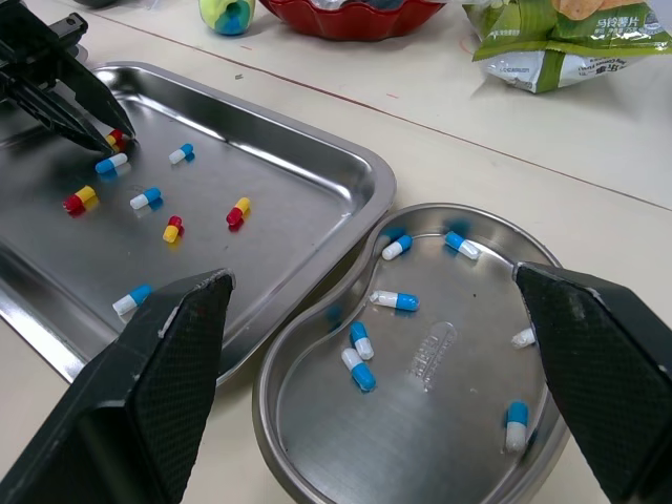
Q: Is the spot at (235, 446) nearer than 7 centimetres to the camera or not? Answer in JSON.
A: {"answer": false}
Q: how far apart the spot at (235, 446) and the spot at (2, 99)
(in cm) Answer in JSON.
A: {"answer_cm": 28}
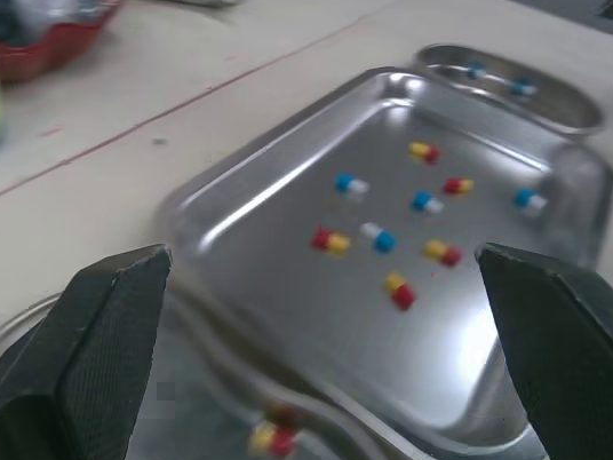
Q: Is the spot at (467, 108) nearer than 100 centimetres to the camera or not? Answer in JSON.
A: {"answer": true}
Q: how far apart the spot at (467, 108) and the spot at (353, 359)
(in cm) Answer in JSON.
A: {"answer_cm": 27}
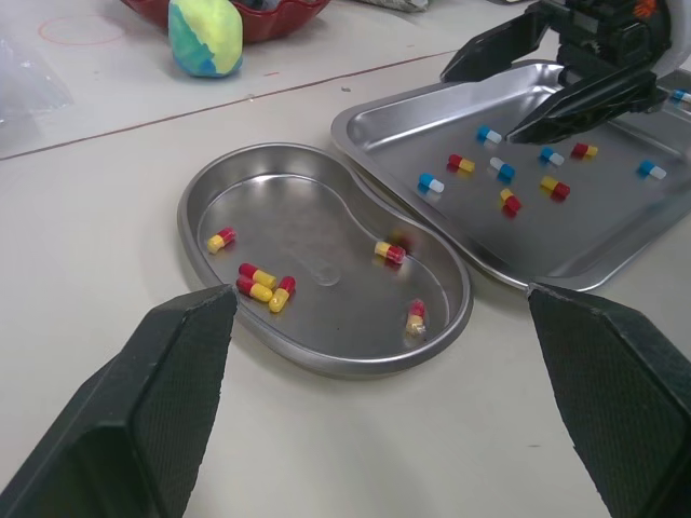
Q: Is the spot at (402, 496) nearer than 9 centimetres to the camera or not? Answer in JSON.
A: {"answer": false}
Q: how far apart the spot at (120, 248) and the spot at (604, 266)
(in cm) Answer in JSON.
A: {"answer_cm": 26}
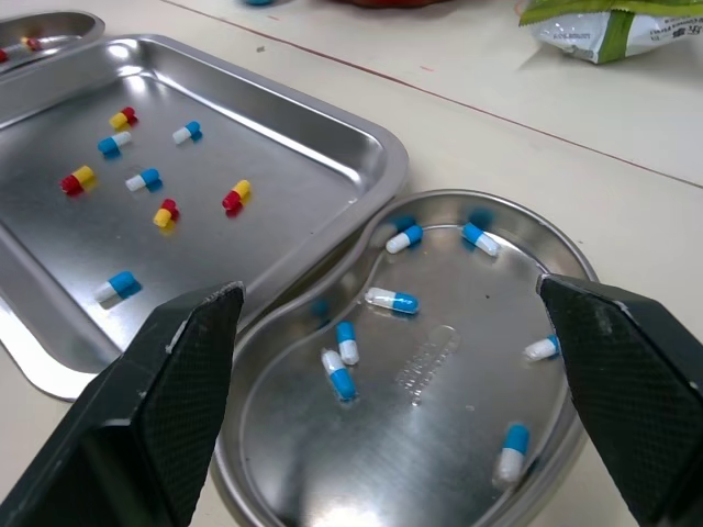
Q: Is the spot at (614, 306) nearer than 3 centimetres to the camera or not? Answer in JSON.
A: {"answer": false}
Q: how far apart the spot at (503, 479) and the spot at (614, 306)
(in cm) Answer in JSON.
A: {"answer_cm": 9}
